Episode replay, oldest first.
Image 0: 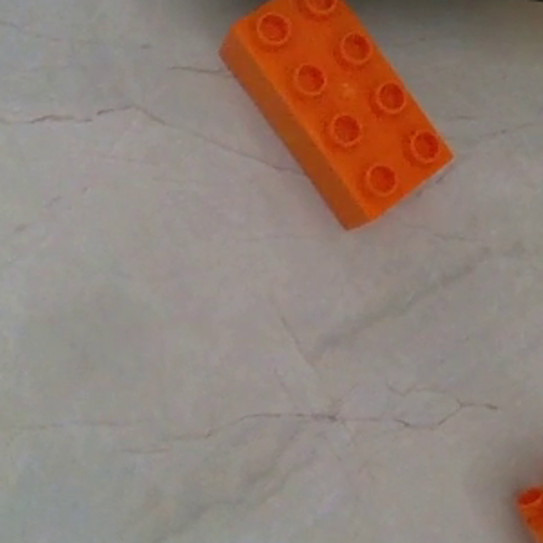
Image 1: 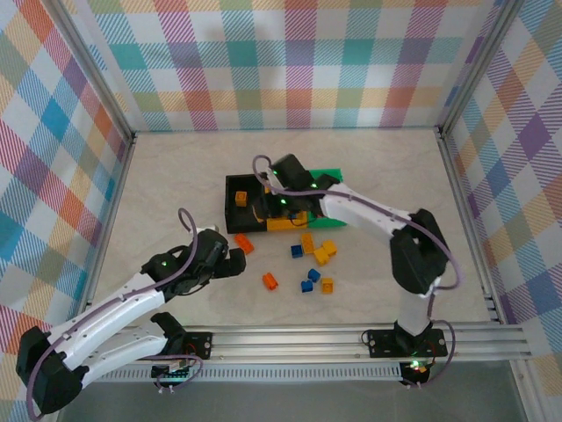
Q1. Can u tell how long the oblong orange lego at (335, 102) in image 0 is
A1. Approximately 0.063 m.

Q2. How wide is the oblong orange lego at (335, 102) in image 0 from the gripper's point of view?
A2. roughly 0.036 m

